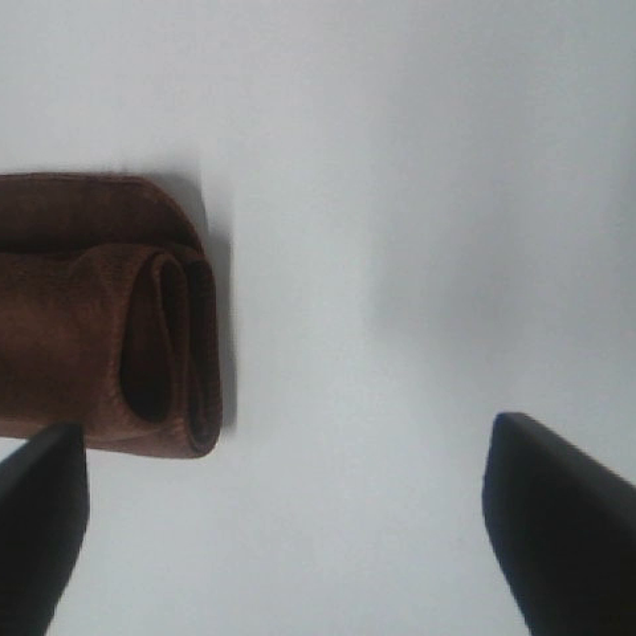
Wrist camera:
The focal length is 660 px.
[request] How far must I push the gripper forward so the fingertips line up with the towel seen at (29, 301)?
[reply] 0.11m
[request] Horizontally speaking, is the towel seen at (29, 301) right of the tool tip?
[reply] No
